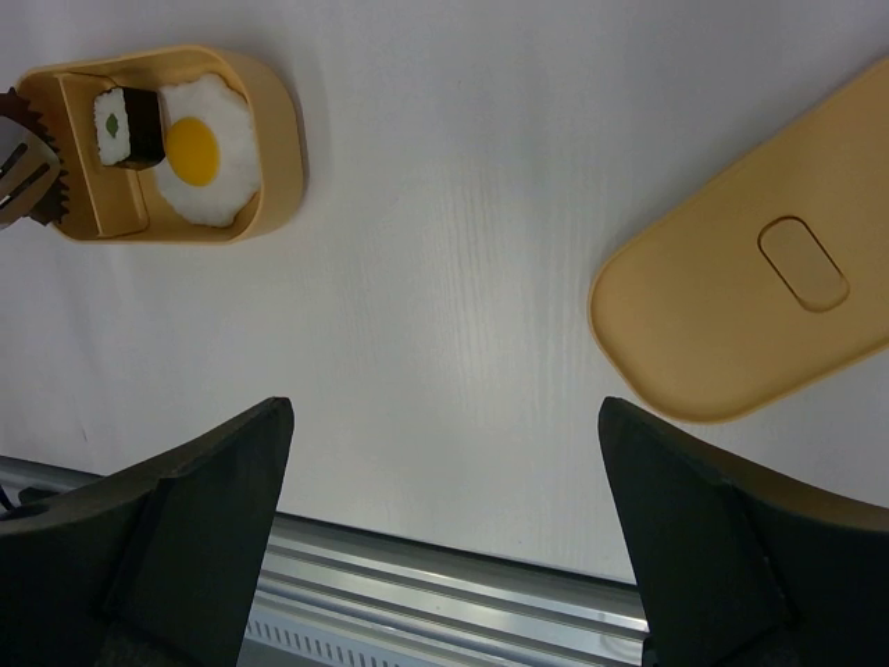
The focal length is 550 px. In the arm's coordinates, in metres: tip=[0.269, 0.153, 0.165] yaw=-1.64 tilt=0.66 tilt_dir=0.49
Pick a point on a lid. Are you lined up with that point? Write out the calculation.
Lid: pixel (752, 292)
Spot straight below the gripper: (560, 289)
Gap right in the picture ~ 0.089 m
Gap up in the picture ~ 0.006 m
Picture right, in the arm's axes = (cos(yaw), sin(yaw)) = (cos(-1.64), sin(-1.64)) = (-0.069, -0.998)
Picture up, in the arm's axes = (-sin(yaw), cos(yaw)) = (0.998, -0.069)
Move = gap right * picture right + gap up * picture up = 0.089 * (-0.069, -0.998) + 0.006 * (0.998, -0.069) = (0.000, -0.089) m
New position = tip + move = (0.269, 0.153) + (0.000, -0.089) = (0.269, 0.064) m
Length of the move = sqrt(0.000**2 + (-0.089)**2) = 0.089 m
Lined up (within 0.02 m)? 0.089 >= 0.02, so no
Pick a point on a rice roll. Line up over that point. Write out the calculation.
Rice roll: pixel (125, 111)
Spot straight below the gripper: (560, 289)
Gap right in the picture ~ -0.245 m
Gap up in the picture ~ 0.093 m
Picture right, in the arm's axes = (cos(yaw), sin(yaw)) = (cos(-1.64), sin(-1.64)) = (-0.069, -0.998)
Picture up, in the arm's axes = (-sin(yaw), cos(yaw)) = (0.998, -0.069)
Move = gap right * picture right + gap up * picture up = -0.245 * (-0.069, -0.998) + 0.093 * (0.998, -0.069) = (0.110, 0.238) m
New position = tip + move = (0.269, 0.153) + (0.110, 0.238) = (0.379, 0.391) m
Length of the move = sqrt(0.110**2 + 0.238**2) = 0.262 m
Lined up before the move (within 0.02 m)? 0.262 >= 0.02, so no
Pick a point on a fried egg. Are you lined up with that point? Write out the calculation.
Fried egg: pixel (209, 174)
Spot straight below the gripper: (560, 289)
Gap right in the picture ~ -0.212 m
Gap up in the picture ~ 0.059 m
Picture right, in the arm's axes = (cos(yaw), sin(yaw)) = (cos(-1.64), sin(-1.64)) = (-0.069, -0.998)
Picture up, in the arm's axes = (-sin(yaw), cos(yaw)) = (0.998, -0.069)
Move = gap right * picture right + gap up * picture up = -0.212 * (-0.069, -0.998) + 0.059 * (0.998, -0.069) = (0.074, 0.208) m
New position = tip + move = (0.269, 0.153) + (0.074, 0.208) = (0.343, 0.361) m
Length of the move = sqrt(0.074**2 + 0.208**2) = 0.221 m
Lined up (within 0.02 m)? 0.221 >= 0.02, so no
